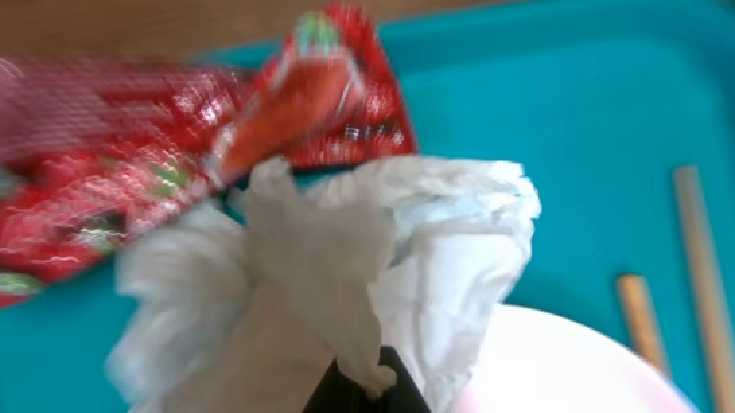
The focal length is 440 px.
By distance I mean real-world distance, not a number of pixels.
distance pixel (473,149) to pixel (191,168)	98 mm.
pixel (473,149) to pixel (458,307) depth separation	36 mm.
pixel (689,341) range from camera	166 mm.
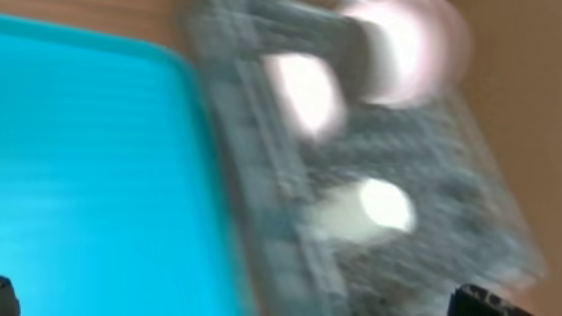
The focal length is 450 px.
distance pixel (172,185) to pixel (218,21)	194 mm.
pixel (219,13) range from camera	517 mm.
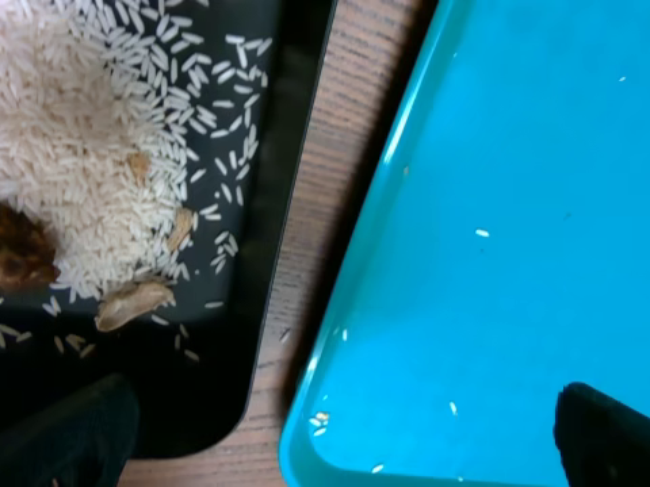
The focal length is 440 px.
distance pixel (565,369) to pixel (53,418)	231 mm.
pixel (374,161) range from camera	169 mm.
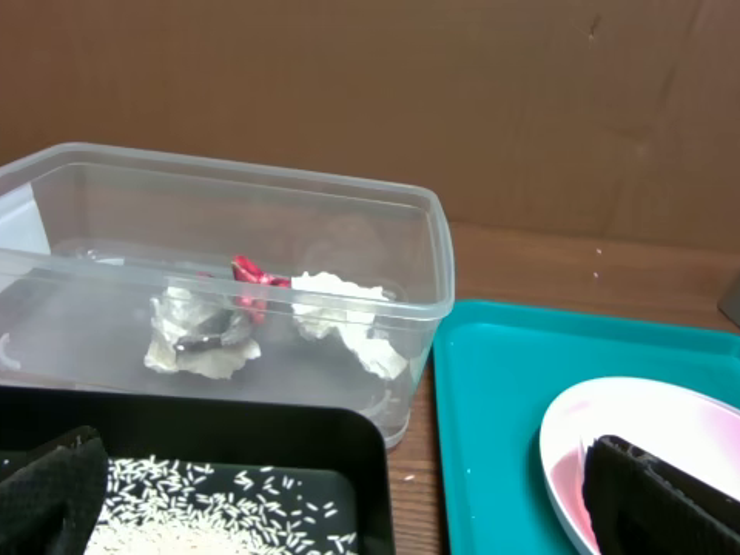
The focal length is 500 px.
distance pixel (518,161) to pixel (722,107)	219 mm.
pixel (574,310) range from camera	482 mm.
